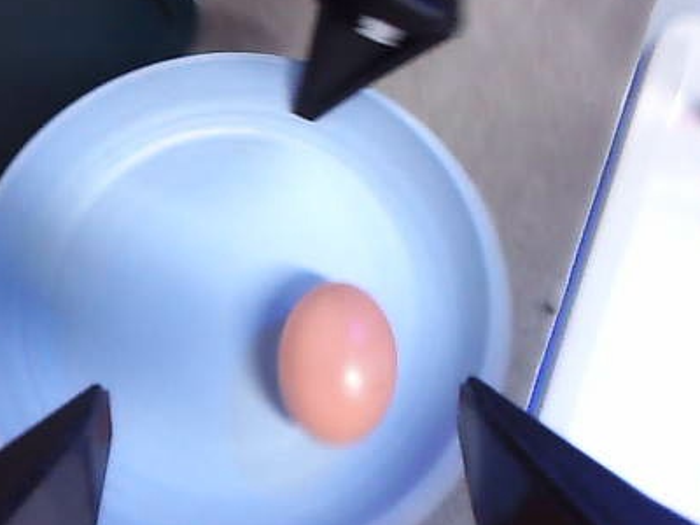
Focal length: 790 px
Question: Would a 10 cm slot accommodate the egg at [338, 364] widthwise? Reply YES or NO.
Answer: YES

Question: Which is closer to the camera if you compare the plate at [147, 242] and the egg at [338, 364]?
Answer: The egg

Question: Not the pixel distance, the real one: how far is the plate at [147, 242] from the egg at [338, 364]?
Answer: 10.5 cm

